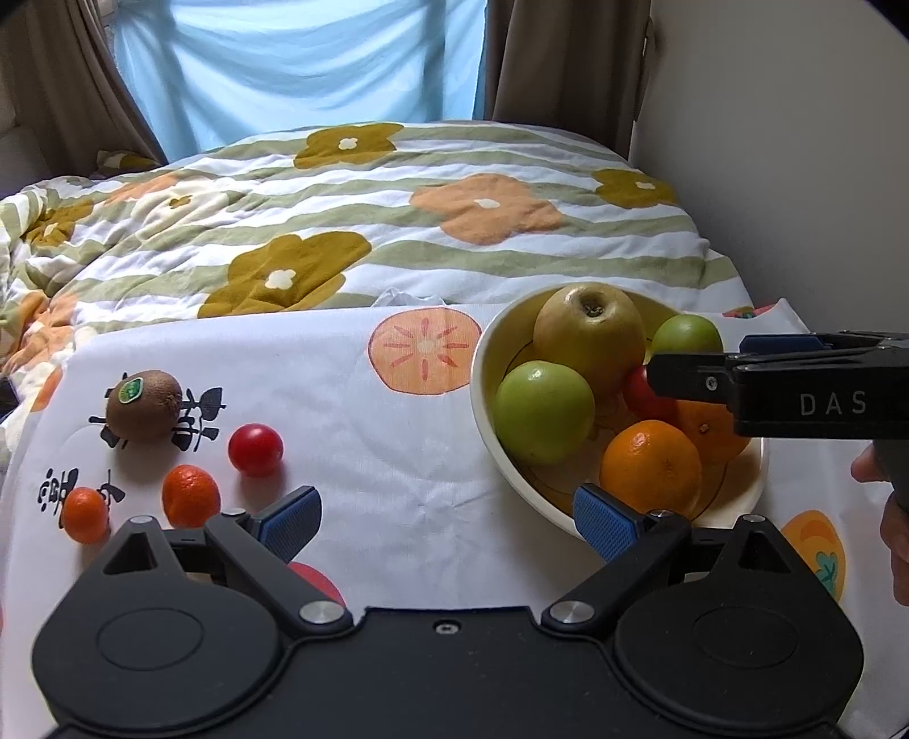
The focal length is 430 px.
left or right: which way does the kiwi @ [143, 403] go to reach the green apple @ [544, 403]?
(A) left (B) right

B

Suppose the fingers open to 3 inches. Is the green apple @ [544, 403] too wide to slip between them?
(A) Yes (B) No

B

